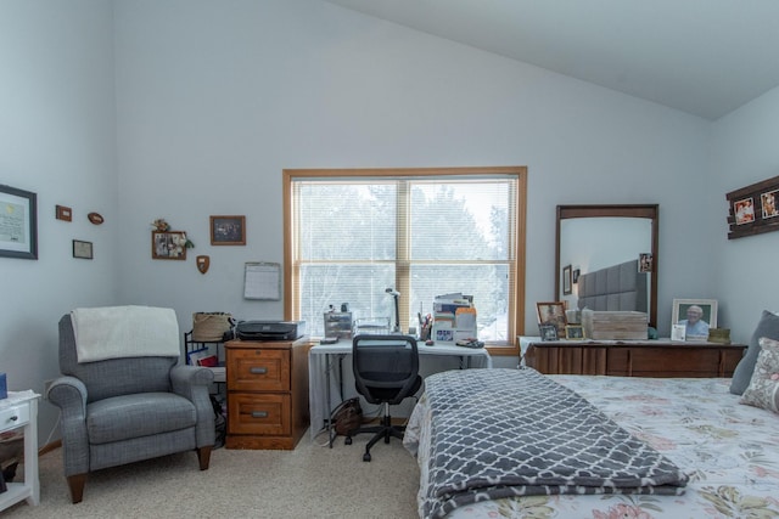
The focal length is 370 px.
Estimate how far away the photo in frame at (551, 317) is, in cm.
303.4
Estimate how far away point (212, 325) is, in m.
3.062
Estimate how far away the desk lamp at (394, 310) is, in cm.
325.2
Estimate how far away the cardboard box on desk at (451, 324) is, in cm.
301.2
